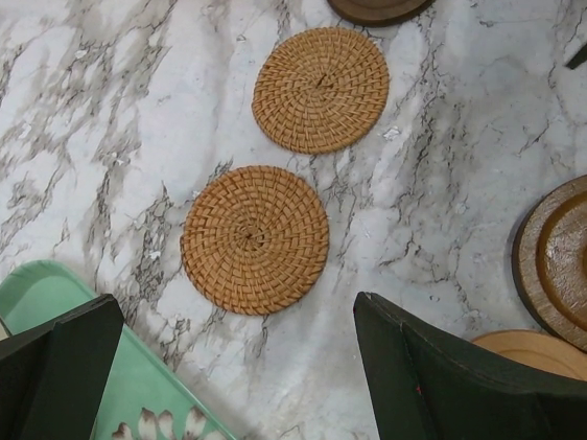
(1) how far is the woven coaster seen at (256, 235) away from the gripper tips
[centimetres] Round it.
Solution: 14 cm.
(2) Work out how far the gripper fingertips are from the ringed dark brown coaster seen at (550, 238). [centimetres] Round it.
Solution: 20 cm.
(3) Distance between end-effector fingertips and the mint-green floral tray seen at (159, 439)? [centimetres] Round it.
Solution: 18 cm.
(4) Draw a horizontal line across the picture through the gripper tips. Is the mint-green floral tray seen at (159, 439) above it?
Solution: No.
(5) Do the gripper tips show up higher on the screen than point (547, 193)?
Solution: No.
